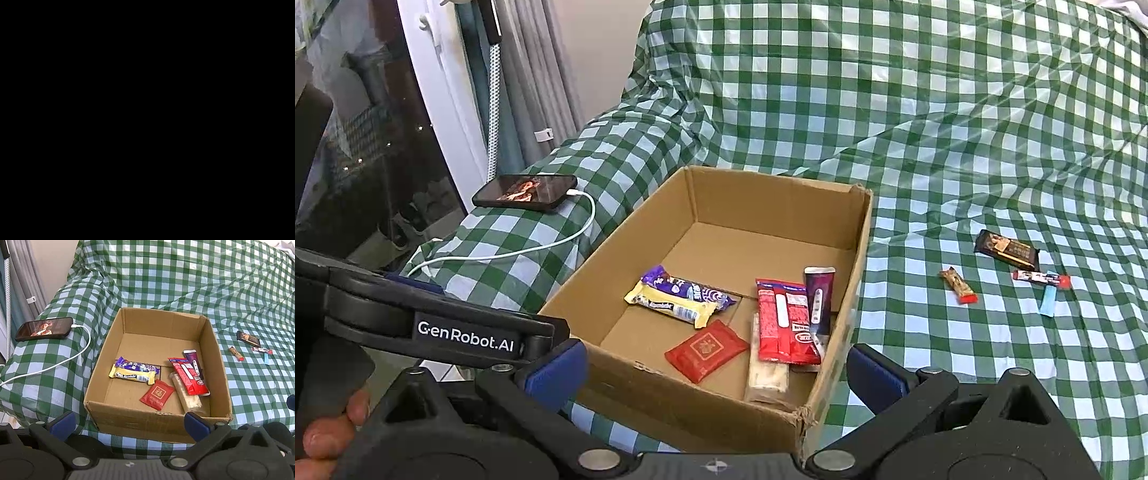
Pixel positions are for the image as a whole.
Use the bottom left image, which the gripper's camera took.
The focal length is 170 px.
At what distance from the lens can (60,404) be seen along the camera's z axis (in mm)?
289

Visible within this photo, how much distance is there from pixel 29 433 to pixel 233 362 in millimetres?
600

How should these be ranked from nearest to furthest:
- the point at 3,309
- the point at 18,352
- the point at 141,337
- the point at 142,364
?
1. the point at 18,352
2. the point at 142,364
3. the point at 141,337
4. the point at 3,309

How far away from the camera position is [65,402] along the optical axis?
303mm

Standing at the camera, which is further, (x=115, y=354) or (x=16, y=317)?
(x=16, y=317)

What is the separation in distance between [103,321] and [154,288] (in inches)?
11.24

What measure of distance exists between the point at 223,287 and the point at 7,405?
886 millimetres

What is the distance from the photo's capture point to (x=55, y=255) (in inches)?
29.04

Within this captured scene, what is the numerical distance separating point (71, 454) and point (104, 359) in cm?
34.0

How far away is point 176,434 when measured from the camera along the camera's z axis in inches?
12.75

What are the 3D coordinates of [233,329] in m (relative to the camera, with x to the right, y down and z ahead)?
(0.383, -0.141, 0.667)

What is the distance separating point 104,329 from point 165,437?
0.456m

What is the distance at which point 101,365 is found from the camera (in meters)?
0.360

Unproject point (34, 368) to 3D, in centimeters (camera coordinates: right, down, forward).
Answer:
(-23.2, 1.2, 28.7)

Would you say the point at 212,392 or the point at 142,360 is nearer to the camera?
the point at 212,392

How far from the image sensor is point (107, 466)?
53mm

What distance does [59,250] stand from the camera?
28.14 inches

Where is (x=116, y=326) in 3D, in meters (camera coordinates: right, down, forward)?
(-0.089, -0.098, 0.472)

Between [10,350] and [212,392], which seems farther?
[10,350]

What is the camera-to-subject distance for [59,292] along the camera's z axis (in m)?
0.533

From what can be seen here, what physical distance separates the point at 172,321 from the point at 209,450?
48.6 cm

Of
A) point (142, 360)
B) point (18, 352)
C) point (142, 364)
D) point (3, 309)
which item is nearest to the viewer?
point (18, 352)

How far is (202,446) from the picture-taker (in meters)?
0.069
